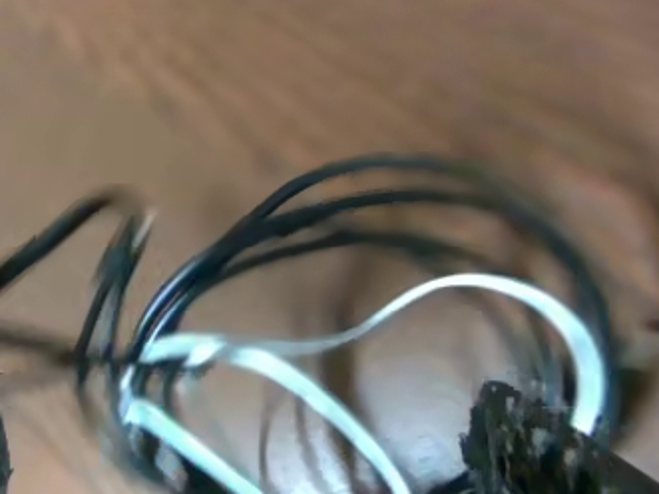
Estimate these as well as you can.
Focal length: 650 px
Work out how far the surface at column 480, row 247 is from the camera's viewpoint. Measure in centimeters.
The depth is 24.6 centimeters.

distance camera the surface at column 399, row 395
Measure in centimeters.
I'd say 24.9 centimeters.

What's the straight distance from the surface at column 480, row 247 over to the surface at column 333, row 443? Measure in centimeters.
Close to 9.3 centimeters.

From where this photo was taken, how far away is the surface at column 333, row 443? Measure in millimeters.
258 millimeters, roughly.

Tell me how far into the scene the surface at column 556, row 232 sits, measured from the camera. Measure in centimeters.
It's about 23.6 centimeters away.

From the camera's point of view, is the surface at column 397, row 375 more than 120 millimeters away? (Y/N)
Y.

